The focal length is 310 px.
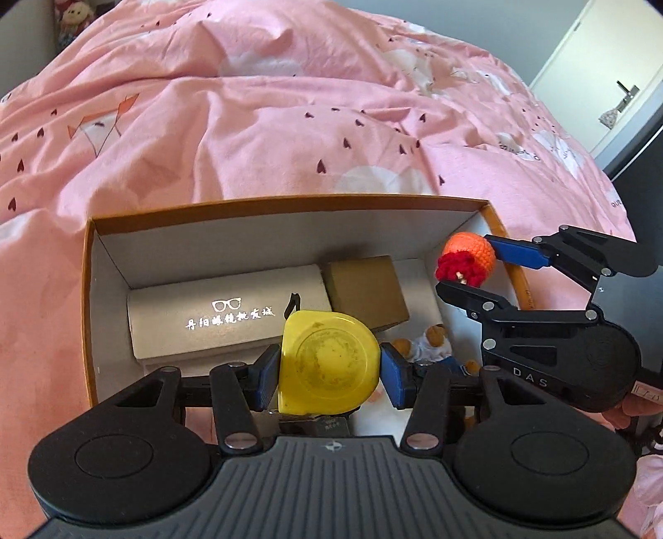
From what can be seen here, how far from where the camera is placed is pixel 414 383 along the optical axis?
101mm

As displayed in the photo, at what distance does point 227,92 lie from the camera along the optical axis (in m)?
0.373

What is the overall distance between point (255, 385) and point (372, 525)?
6.7cm

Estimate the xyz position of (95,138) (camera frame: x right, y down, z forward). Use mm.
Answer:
(-272, -158, 249)

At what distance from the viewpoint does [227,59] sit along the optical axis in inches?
15.43

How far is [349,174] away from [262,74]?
27.6cm

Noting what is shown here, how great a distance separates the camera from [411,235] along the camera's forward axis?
0.896ft

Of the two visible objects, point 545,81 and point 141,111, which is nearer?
point 141,111

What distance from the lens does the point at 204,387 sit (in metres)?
0.086

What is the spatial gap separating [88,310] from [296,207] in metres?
0.134

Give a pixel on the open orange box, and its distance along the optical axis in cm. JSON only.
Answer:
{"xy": [89, 307], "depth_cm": 11.8}

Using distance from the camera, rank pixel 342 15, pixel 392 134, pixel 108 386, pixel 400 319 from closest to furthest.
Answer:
pixel 108 386, pixel 400 319, pixel 392 134, pixel 342 15

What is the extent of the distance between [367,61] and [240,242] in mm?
446

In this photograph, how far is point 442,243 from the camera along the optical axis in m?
0.309

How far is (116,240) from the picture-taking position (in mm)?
151

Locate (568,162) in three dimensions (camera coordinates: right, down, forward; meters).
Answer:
(0.708, -0.344, 0.680)

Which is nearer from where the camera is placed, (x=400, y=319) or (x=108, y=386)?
(x=108, y=386)

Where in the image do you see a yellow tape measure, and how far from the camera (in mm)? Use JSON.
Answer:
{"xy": [330, 367], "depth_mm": 131}

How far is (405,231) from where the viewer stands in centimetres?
26.2
